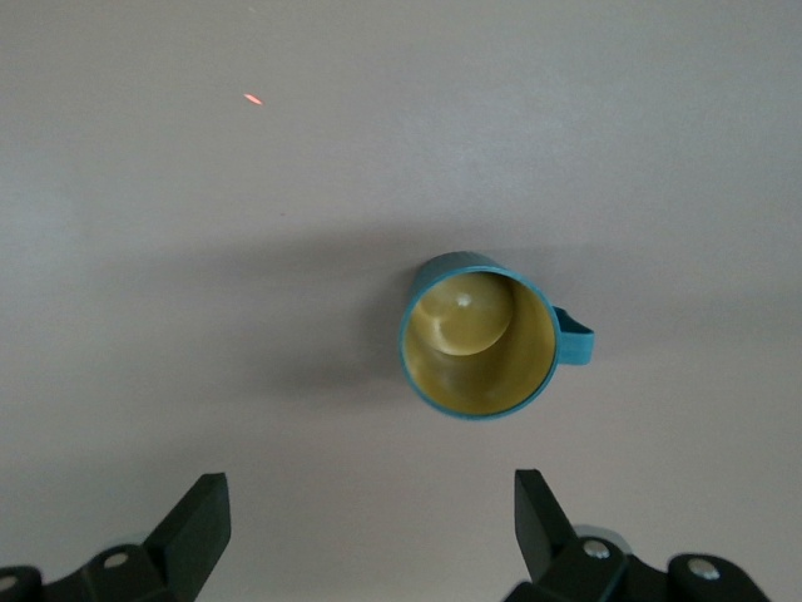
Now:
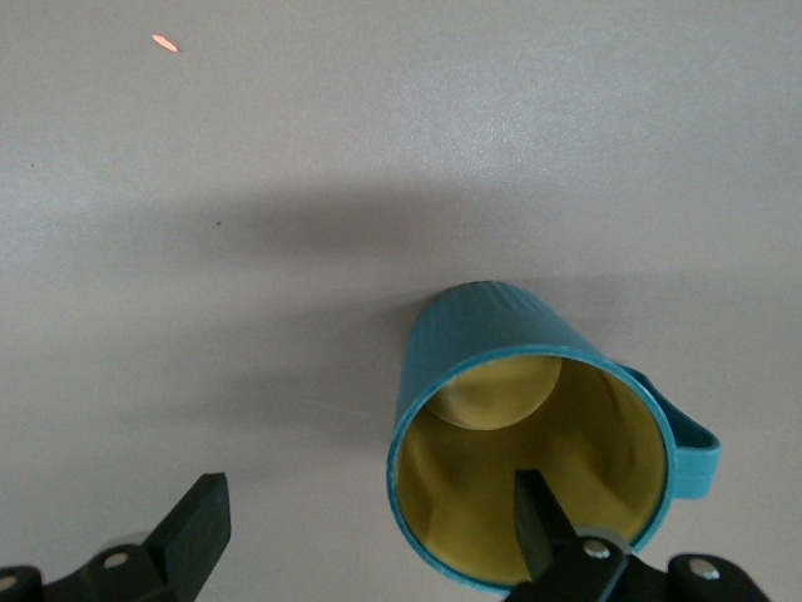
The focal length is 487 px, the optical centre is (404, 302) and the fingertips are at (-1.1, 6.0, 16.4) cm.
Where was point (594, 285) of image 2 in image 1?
[533, 252]
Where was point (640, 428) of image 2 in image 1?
[545, 322]
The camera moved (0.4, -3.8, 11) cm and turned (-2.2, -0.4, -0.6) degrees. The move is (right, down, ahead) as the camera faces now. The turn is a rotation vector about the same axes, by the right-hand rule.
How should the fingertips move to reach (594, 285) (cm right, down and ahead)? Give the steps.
Same point in image 1: (533, 252)
Lens distortion: small
Corrected for the turn = (533, 252) rotated by (2.2, 0.4, 0.6) degrees = (538, 234)
Parallax in x = 538 - 594 = -56 px
Pixels from centre = 538 - 404 = 134 px
Depth = (focal length * move right - pixels from centre * move ahead) / parallax = (487 * 0.4 - 134 * 11) / (-56) = (194.8 - 1474) / (-56) = -1279.2 / (-56) = 22.8 cm
Right of the camera = (x - centre x) * depth / focal length = (594 - 404) * 22.8 / 487 = 8.9 cm
Down from the camera = (y - centre y) * depth / focal length = (285 - 302) * 22.8 / 487 = -0.8 cm
Offset = (right, down, depth) - fingertips = (8.9, -0.8, 22.8) - (-1.1, 6.0, 16.4) = (10.0, -6.8, 6.4) cm
Between the fingers? no
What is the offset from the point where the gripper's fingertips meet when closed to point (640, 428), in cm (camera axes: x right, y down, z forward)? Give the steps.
Same point in image 1: (545, 322)
Lens distortion: small
Corrected for the turn = (545, 322) rotated by (2.2, 0.4, 0.6) degrees = (548, 305)
Parallax in y = 305 - 428 = -123 px
Pixels from centre = 305 - 302 = 3 px
Depth = (focal length * move down - pixels from centre * move ahead) / parallax = (487 * (-3.8) - 3 * 11) / (-123) = (-1850.6 - 33) / (-123) = -1883.6 / (-123) = 15.3 cm
Right of the camera = (x - centre x) * depth / focal length = (640 - 404) * 15.3 / 487 = 7.4 cm
Down from the camera = (y - centre y) * depth / focal length = (428 - 302) * 15.3 / 487 = 4.0 cm
Offset = (right, down, depth) - fingertips = (7.4, 4.0, 15.3) - (-1.1, 6.0, 16.4) = (8.5, -2.0, -1.1) cm
Between the fingers? no
